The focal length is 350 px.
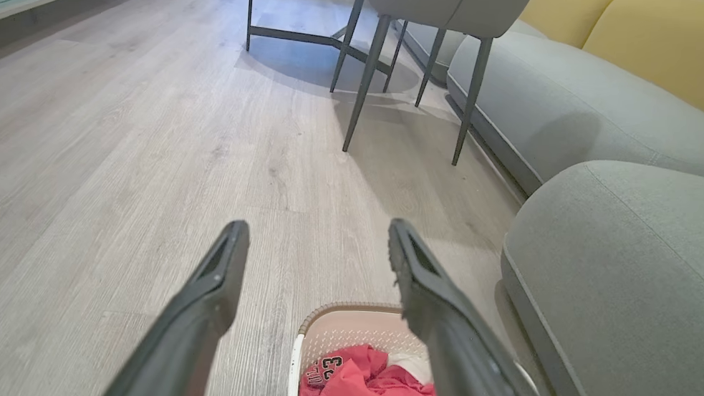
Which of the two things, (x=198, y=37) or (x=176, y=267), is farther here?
(x=198, y=37)

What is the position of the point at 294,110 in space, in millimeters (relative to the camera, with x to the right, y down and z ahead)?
(-211, -322, 1255)

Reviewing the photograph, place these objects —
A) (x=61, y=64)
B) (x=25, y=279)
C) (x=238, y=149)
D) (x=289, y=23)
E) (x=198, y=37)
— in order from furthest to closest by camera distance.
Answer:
1. (x=289, y=23)
2. (x=198, y=37)
3. (x=61, y=64)
4. (x=238, y=149)
5. (x=25, y=279)

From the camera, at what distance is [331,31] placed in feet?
7.02

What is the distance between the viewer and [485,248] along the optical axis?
0.91 meters

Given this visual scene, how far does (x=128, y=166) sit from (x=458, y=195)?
35.79 inches

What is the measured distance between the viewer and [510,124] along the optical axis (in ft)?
3.84

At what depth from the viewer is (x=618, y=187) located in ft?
1.92

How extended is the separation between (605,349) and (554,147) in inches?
25.02

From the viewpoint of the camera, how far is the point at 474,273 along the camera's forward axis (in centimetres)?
83.1

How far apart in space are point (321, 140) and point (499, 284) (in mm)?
664

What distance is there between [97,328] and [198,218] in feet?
0.96

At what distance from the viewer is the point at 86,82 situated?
3.551ft

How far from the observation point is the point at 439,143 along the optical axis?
1300 millimetres

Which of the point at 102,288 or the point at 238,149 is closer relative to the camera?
the point at 102,288

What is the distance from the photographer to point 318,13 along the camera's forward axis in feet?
7.97

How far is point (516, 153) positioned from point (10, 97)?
1.55m

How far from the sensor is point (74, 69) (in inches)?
44.69

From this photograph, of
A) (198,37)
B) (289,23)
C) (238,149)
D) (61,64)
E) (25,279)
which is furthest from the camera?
(289,23)

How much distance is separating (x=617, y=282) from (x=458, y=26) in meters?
0.73

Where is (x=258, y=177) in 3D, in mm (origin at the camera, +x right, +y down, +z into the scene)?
(-252, -55, 918)

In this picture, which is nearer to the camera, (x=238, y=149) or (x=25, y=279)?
(x=25, y=279)

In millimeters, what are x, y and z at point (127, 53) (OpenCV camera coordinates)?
(-907, -585, 1312)
